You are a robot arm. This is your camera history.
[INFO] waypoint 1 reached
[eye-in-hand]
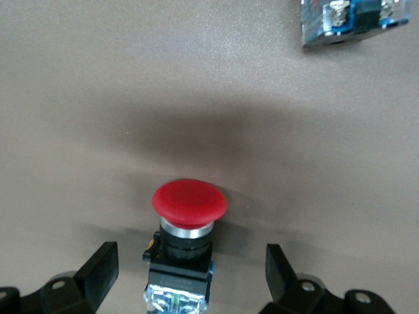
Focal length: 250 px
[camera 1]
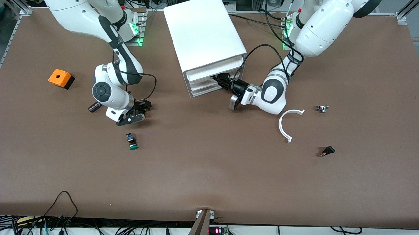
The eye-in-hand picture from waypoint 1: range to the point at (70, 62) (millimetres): 137
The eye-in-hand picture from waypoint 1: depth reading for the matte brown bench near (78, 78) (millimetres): 139
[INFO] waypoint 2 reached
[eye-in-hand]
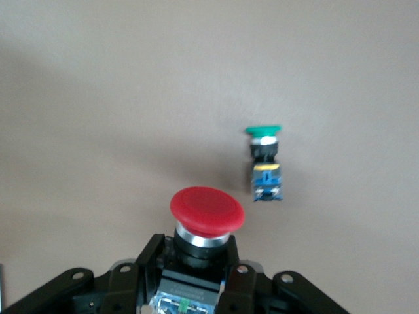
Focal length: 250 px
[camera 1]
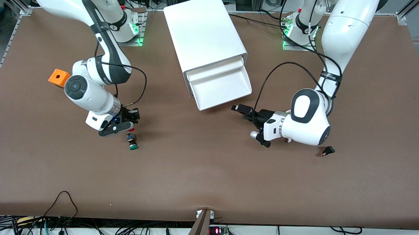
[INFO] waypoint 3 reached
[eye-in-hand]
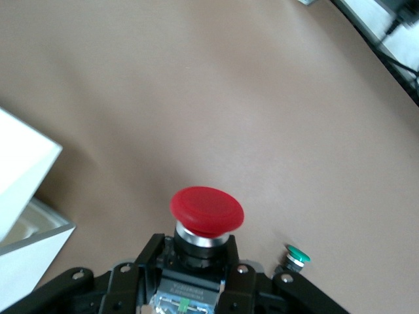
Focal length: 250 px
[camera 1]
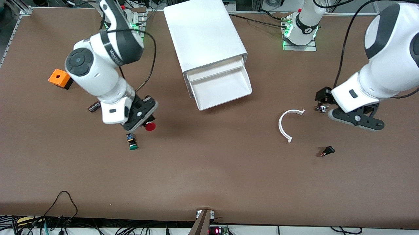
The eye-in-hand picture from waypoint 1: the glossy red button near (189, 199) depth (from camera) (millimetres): 131
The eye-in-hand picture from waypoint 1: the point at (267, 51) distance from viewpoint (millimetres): 126
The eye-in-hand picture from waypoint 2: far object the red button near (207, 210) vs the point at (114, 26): point at (114, 26)
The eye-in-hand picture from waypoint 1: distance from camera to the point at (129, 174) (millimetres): 152
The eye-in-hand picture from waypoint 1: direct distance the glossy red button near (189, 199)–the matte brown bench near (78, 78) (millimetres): 91
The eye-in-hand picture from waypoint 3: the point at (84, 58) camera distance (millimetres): 455
